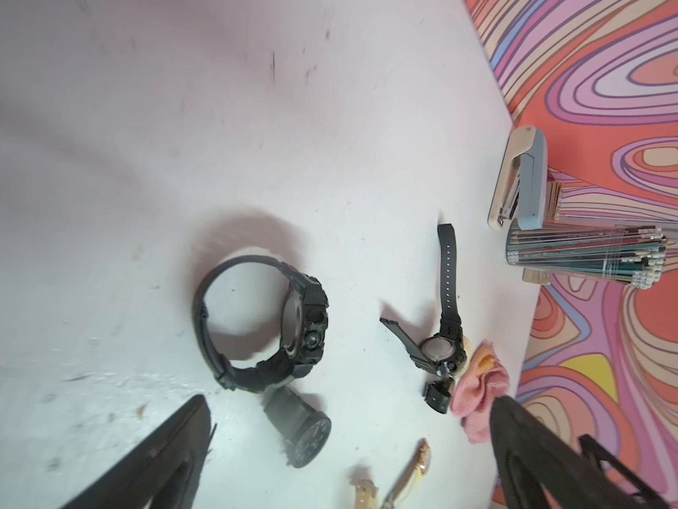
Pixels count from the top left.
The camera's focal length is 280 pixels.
claw tip to the black watch at 304,319 distance (centimetres)	7
